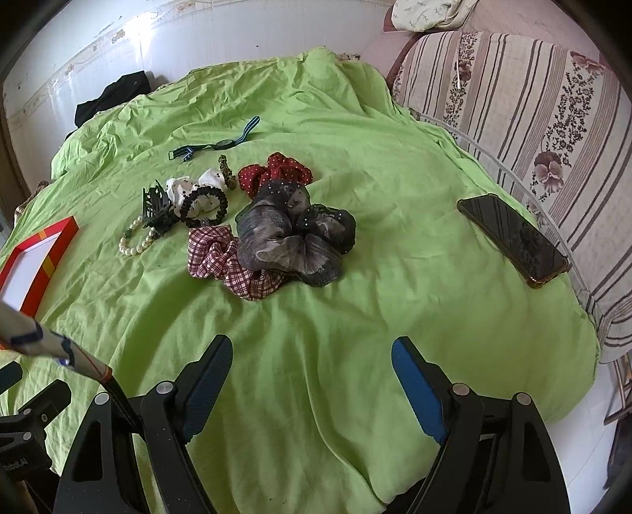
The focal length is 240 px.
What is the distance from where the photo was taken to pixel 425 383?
0.247ft

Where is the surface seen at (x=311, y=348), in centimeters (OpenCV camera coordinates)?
(0.0, 5.1, 15.7)

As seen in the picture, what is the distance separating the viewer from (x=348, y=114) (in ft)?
1.387

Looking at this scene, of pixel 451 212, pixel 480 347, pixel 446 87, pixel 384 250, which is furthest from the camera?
pixel 446 87

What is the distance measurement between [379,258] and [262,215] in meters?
0.106

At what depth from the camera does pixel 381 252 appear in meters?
0.212

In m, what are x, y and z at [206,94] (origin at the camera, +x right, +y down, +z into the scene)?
(-0.269, -0.458, 0.454)

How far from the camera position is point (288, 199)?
176 mm

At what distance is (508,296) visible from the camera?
0.539 ft

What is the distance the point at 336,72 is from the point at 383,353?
23.69 inches

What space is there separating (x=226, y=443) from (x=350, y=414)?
82 millimetres

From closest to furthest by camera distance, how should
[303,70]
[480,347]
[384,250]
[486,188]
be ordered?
[480,347] → [384,250] → [486,188] → [303,70]

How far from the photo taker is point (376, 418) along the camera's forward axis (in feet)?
0.421

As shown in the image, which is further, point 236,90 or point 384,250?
point 236,90

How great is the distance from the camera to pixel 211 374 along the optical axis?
81mm

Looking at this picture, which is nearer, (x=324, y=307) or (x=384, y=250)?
(x=324, y=307)

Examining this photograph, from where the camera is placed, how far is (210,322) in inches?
6.73

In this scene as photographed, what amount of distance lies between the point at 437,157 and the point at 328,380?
0.403 meters

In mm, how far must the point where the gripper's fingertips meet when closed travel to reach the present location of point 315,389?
39

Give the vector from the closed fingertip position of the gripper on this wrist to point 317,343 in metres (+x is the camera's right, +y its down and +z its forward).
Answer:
(0.003, 0.011, 0.029)

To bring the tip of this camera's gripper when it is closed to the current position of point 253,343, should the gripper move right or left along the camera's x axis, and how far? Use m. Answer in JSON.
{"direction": "left", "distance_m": 0.042}

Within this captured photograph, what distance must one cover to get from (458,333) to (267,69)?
2.329ft

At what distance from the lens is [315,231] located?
0.172 metres

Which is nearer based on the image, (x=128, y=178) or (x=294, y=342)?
(x=294, y=342)

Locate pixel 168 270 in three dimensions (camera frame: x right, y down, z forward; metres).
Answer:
(-0.134, -0.002, 0.200)

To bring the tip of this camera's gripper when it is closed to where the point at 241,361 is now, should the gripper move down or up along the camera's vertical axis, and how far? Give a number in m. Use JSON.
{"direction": "down", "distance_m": 0.024}

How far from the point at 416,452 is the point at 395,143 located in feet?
1.458
